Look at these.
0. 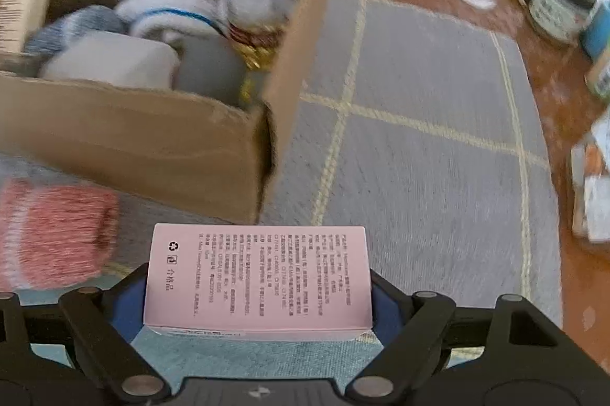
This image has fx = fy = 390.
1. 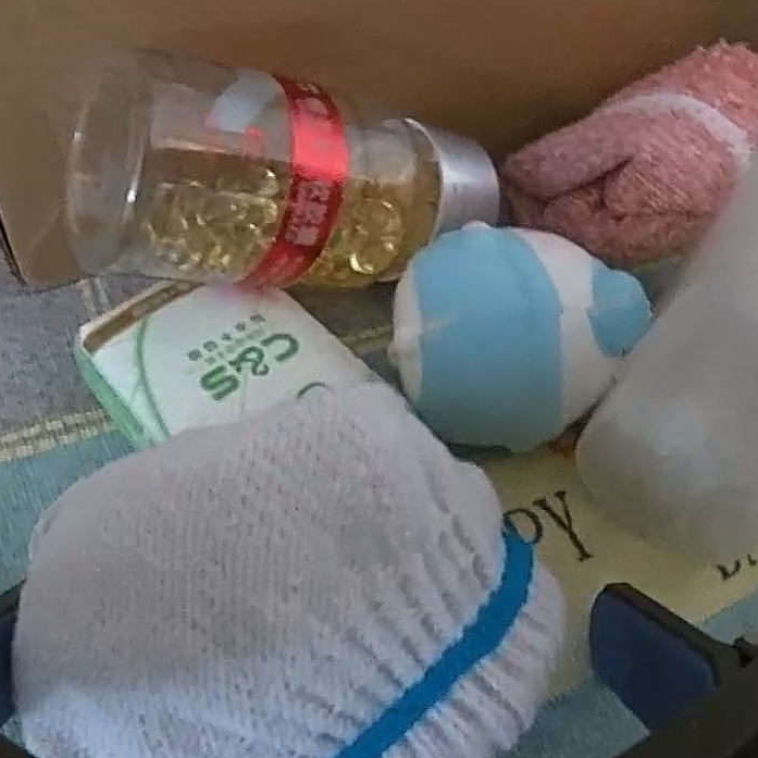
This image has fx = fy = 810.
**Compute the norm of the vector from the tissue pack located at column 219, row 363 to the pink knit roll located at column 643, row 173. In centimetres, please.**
10.0 centimetres

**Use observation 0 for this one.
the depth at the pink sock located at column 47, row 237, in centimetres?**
17.7 centimetres

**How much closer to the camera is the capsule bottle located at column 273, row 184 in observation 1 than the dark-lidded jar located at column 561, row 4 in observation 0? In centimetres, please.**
15.0 centimetres

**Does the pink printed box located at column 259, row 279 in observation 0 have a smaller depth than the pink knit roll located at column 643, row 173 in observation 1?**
Yes

